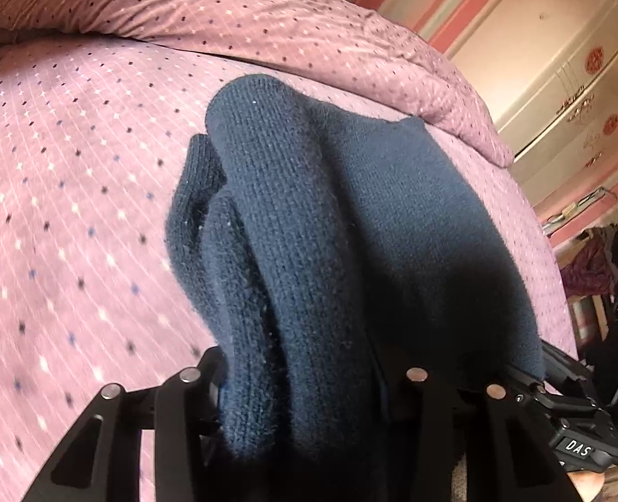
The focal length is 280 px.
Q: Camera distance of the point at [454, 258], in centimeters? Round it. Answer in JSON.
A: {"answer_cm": 14}
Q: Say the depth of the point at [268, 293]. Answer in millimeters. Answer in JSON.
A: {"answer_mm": 81}
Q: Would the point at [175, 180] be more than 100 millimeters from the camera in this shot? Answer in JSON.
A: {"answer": true}
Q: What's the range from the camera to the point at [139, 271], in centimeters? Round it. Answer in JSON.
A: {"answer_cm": 20}
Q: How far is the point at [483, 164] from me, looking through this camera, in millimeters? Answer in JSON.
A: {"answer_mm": 763}
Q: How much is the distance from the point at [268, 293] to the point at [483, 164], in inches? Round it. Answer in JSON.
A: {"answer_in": 38}
